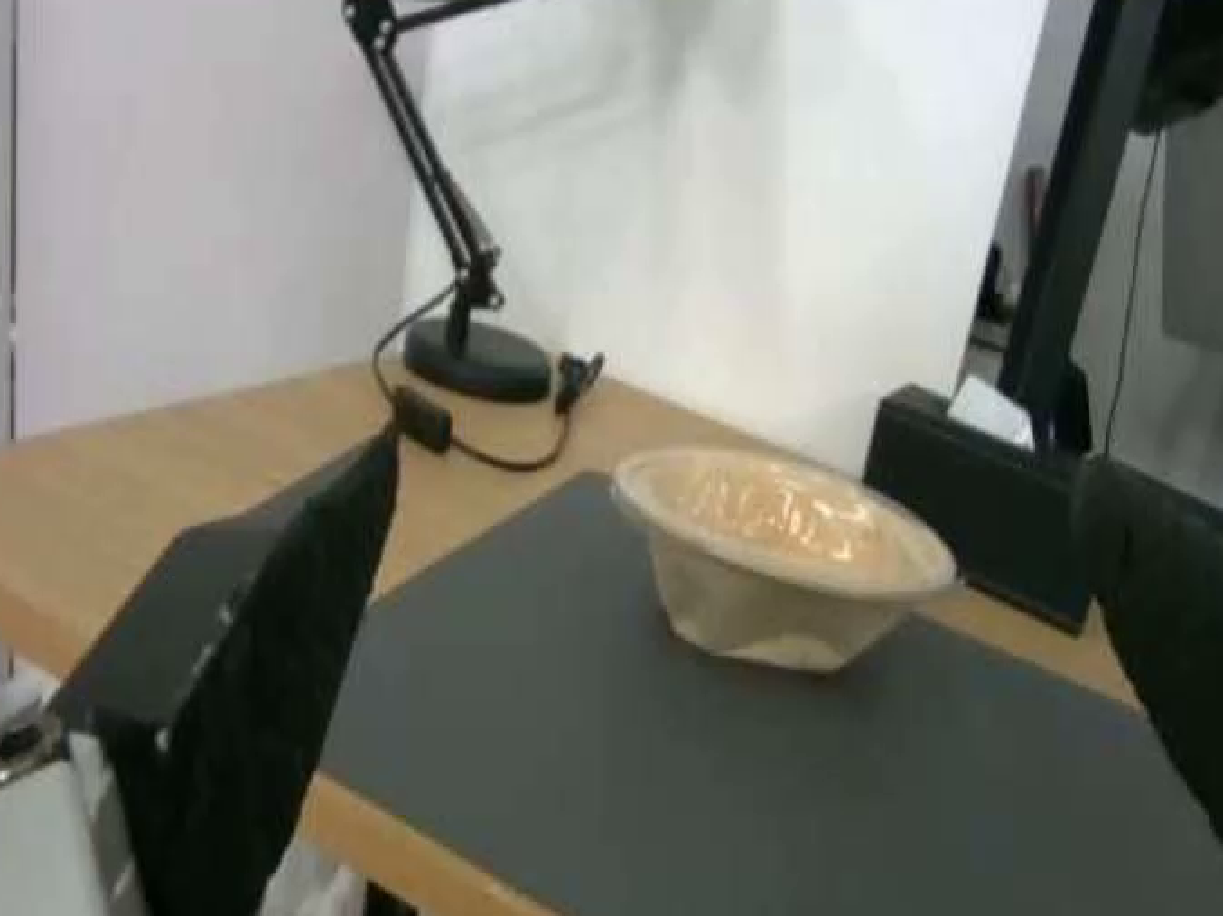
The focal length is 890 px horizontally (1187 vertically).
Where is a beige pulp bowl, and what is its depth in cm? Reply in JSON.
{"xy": [736, 584], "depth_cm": 49.3}
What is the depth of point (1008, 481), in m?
0.719
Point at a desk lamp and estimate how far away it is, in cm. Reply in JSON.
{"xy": [470, 358], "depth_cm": 83.4}
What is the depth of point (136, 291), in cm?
96.0
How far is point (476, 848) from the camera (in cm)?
37.0
